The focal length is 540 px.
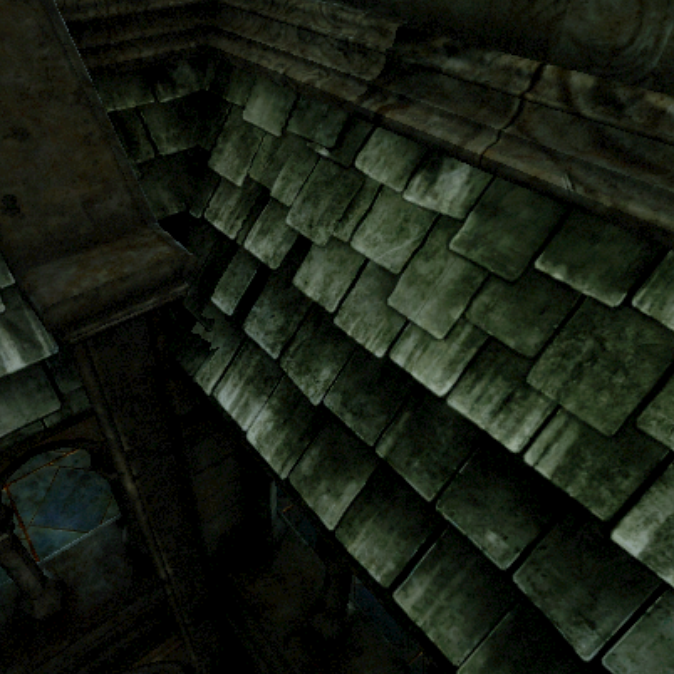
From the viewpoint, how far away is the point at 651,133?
79.3 inches

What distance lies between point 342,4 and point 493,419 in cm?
235

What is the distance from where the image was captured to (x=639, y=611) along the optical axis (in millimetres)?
1788

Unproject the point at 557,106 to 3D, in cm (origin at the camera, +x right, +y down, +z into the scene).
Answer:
(84, -89, 221)

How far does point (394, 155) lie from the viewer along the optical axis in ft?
8.46

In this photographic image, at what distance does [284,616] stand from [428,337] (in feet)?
10.5

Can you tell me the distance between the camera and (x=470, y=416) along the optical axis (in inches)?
85.9

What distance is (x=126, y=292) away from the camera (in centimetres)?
225

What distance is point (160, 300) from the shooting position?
2429 mm

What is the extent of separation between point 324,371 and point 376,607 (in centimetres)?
376

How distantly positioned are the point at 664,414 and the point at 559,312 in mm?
475

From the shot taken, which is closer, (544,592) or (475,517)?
(544,592)

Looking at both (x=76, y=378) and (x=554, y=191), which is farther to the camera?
(x=76, y=378)

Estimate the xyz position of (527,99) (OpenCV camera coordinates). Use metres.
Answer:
(0.75, -0.96, 2.28)

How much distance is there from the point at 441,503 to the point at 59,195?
2143 mm

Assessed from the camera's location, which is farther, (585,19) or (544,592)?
(585,19)

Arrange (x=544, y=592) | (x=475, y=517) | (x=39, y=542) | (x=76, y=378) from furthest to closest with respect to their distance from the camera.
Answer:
(x=39, y=542) > (x=76, y=378) > (x=475, y=517) > (x=544, y=592)

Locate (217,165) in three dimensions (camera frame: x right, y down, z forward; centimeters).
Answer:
(-76, -106, 329)

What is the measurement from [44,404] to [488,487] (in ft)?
7.52

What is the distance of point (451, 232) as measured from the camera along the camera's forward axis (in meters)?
2.35

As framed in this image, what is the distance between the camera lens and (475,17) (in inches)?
98.3

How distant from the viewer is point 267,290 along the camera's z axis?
2.87 meters

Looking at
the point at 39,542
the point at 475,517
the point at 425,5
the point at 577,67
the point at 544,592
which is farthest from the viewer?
the point at 39,542
